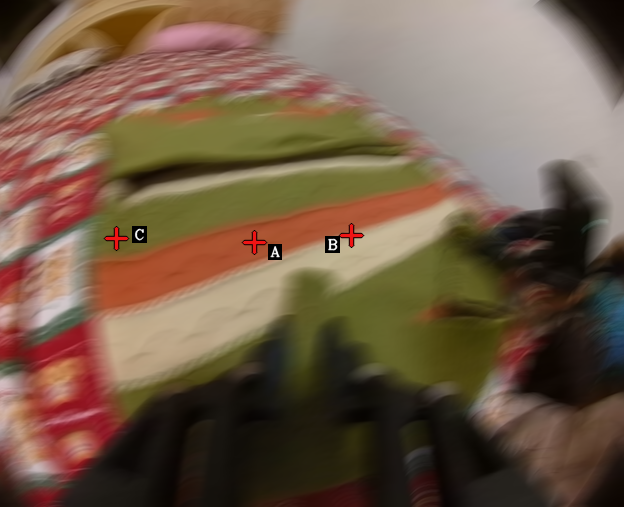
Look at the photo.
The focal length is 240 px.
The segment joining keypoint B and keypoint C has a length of 0.18 metres.
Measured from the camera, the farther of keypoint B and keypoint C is keypoint B.
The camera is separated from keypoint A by 0.16 metres.
